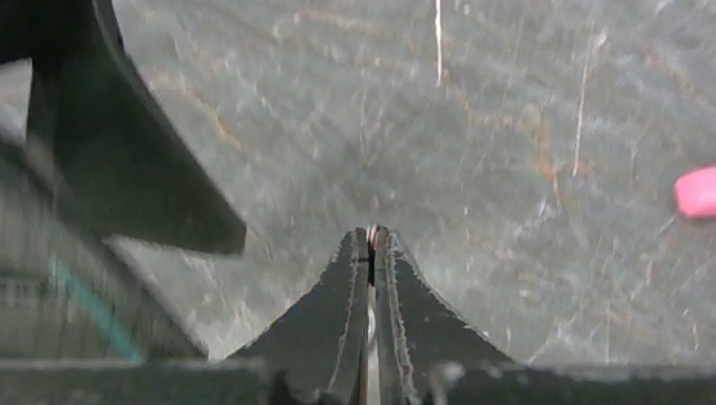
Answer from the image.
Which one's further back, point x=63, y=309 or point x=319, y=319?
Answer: Point x=63, y=309, I'd say.
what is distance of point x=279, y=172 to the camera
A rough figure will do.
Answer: About 0.37 meters.
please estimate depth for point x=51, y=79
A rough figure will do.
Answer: Roughly 0.21 meters.
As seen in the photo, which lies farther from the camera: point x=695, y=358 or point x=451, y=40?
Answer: Point x=451, y=40 is more distant.
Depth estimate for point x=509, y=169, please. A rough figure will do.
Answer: The camera is 0.34 meters from point x=509, y=169.
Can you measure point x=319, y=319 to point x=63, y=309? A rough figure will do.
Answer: Just about 0.07 meters.
